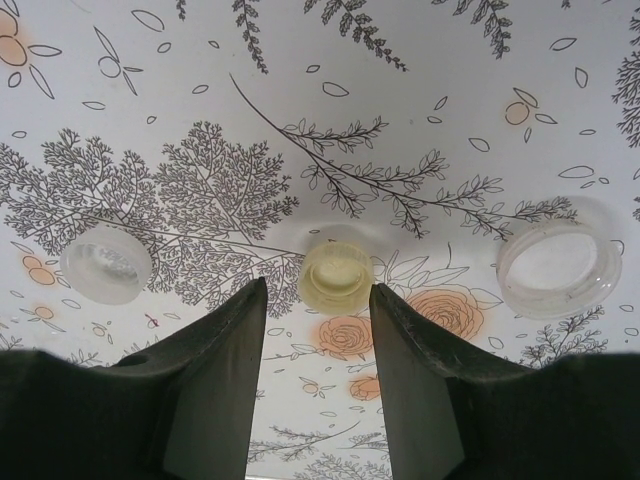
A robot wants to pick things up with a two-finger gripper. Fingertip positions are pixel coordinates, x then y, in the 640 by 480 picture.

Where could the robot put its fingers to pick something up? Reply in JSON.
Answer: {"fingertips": [[51, 219], [166, 298]]}

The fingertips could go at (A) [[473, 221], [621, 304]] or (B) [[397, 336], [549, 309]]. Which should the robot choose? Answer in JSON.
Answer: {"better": "A", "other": "finger_hits_object"}

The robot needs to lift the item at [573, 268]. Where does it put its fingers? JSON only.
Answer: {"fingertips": [[487, 327], [628, 189]]}

